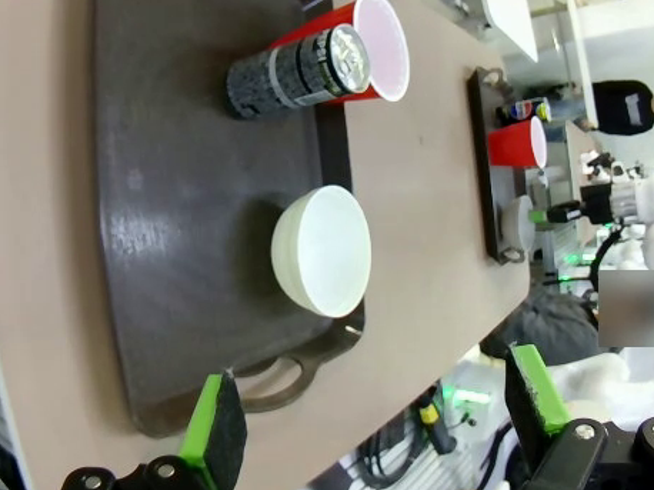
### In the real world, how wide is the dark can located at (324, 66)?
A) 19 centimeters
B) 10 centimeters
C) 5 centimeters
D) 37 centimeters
C

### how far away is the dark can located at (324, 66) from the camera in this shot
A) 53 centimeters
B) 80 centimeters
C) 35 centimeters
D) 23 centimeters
C

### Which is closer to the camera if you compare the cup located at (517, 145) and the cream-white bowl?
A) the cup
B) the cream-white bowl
B

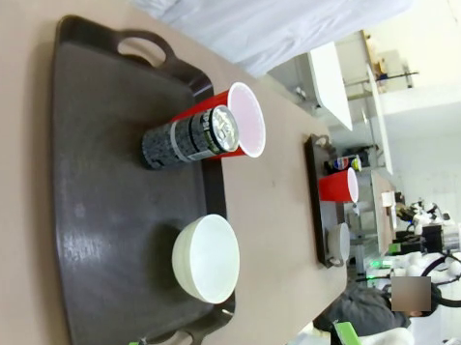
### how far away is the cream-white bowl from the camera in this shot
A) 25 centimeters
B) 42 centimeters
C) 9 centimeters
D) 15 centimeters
B

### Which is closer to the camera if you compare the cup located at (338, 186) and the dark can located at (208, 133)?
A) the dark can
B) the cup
A

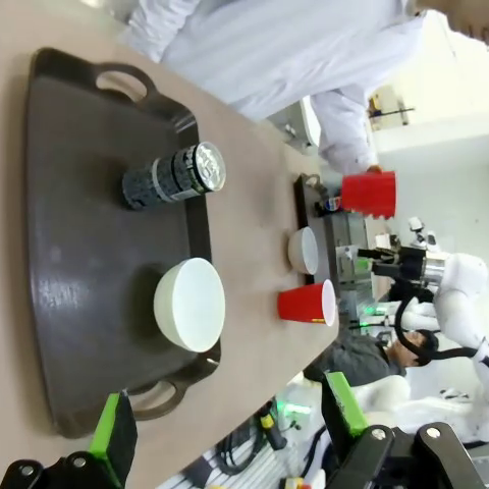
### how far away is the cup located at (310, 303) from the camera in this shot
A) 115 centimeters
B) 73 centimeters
B

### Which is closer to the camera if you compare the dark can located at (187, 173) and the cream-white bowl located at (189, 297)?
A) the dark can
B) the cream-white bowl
A

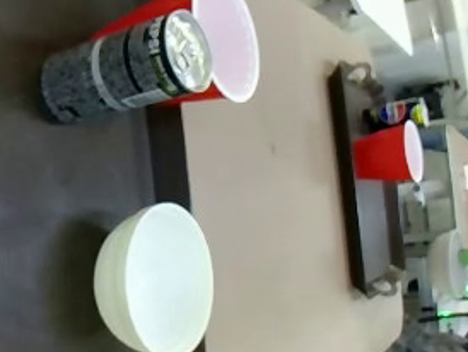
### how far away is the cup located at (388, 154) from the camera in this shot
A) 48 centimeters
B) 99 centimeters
B

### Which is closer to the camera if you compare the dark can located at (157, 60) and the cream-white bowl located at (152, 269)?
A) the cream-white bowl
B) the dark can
B

